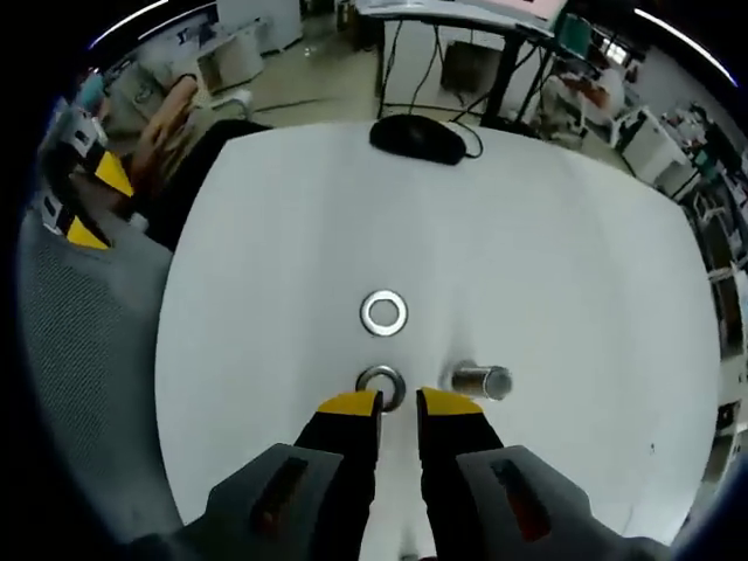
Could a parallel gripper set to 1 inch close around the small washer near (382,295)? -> nope
